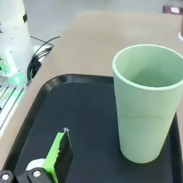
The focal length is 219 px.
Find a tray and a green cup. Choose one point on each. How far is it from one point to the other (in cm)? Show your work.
Tray: pixel (76, 123), depth: about 36.9 cm
Green cup: pixel (150, 101), depth: about 21.8 cm
Gap across the image: about 12.4 cm
Depth gap = 36.9 - 21.8 = 15.1 cm
Total distance = sqrt(gap across the image^2 + depth gap^2) = sqrt(12.4^2 + 15.1^2) = 19.5 cm
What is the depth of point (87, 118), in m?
0.380
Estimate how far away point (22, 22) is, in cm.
62.8
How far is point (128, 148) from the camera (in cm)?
29.8
